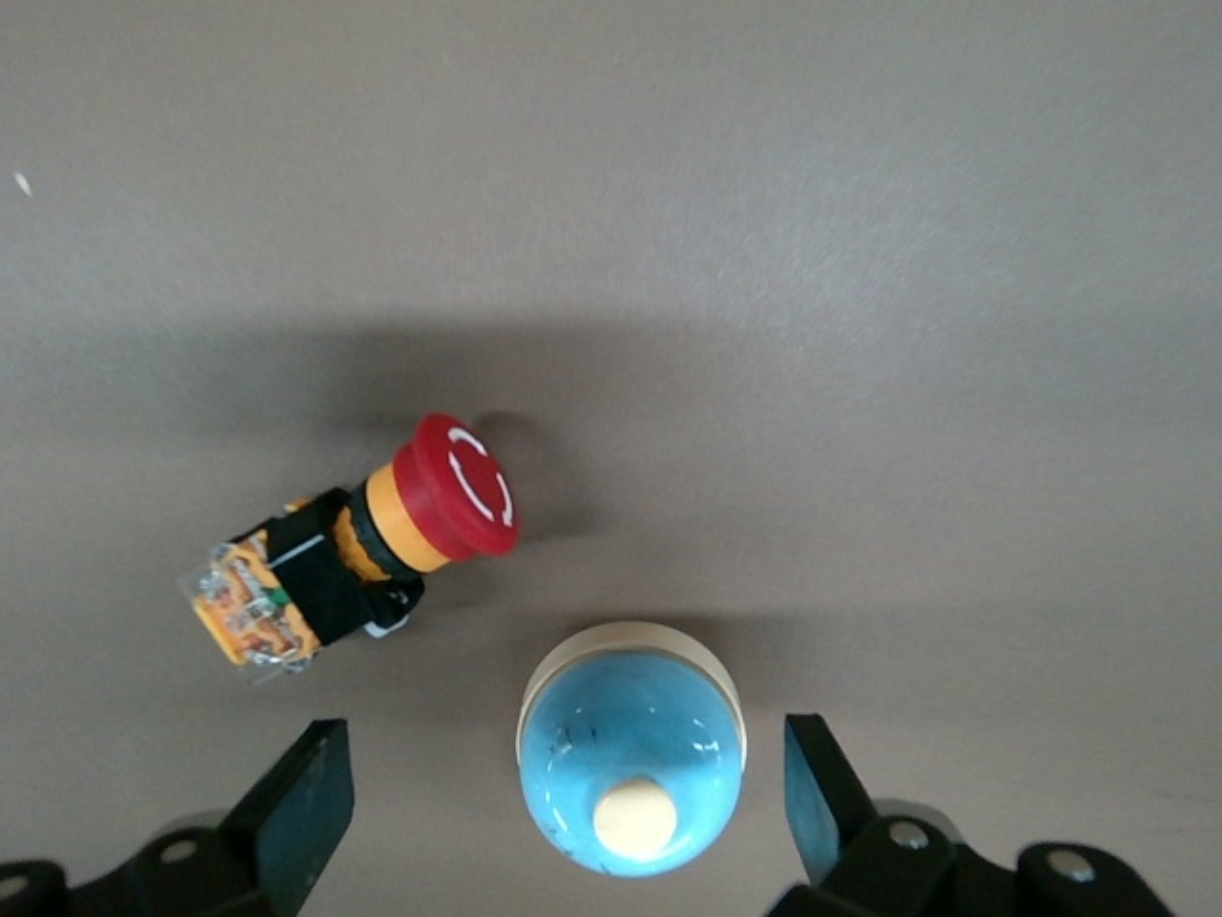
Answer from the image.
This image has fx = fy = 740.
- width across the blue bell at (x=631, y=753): 0.06 metres
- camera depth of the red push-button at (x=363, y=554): 0.18 metres
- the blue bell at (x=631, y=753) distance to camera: 0.18 metres
